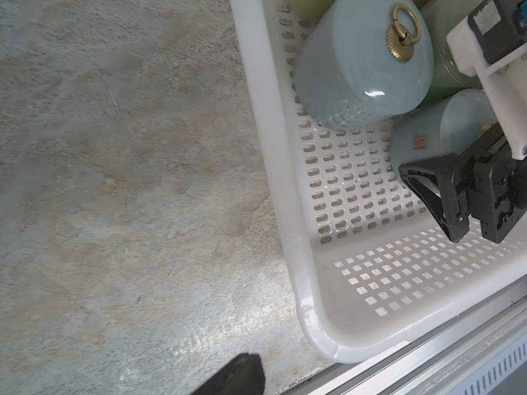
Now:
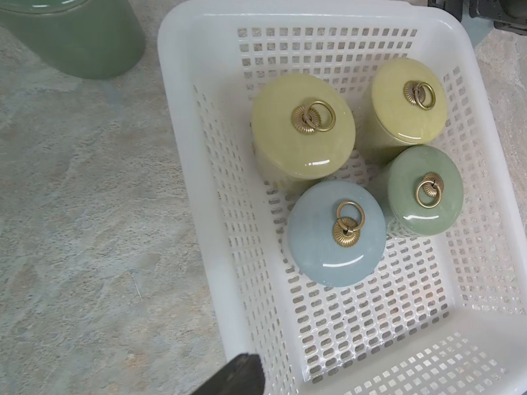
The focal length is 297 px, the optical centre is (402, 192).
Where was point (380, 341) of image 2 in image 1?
[390, 213]
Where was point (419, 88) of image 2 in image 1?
out of view
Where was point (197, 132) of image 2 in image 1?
out of view
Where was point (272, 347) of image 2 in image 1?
[299, 185]
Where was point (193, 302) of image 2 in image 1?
[190, 131]
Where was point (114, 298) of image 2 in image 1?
[80, 101]
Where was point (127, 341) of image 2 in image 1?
[104, 161]
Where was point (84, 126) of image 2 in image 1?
out of view
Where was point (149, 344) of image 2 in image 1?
[134, 170]
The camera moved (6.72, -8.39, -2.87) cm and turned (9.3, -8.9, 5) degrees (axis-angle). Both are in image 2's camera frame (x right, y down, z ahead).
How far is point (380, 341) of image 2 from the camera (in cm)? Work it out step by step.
In image 1: (390, 213)
Lens distortion: small, but non-square pixels can throw off triangulation
Depth ≈ 32.1 cm
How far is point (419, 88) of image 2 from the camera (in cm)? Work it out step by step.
In image 1: out of view, so can't triangulate
Depth ≈ 26.6 cm
